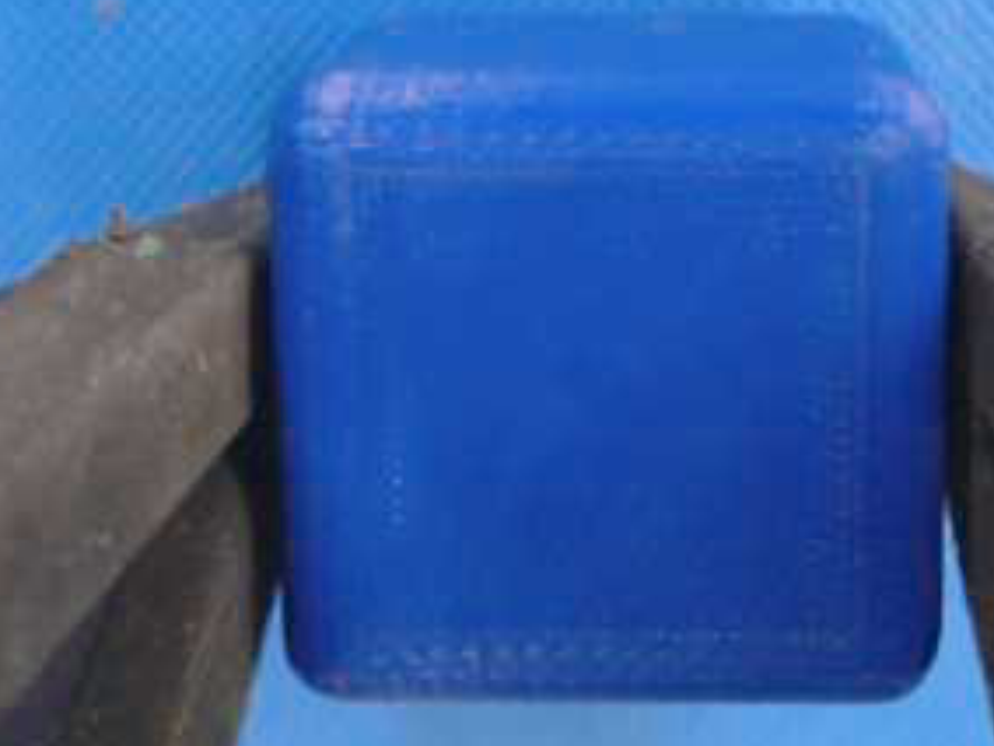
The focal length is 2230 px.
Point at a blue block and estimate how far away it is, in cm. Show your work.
Position in the image: (607, 348)
Edges: (274, 358), (946, 358)
Apparent size = 946 - 274 = 672 px
Real size ≈ 4.0 cm
Depth = focal length * real size / apparent size = 2230 * 4.0 / 672 = 13.3 cm
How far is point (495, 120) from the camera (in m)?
0.129
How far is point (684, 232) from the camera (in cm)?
13.0
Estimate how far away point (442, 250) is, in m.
0.130
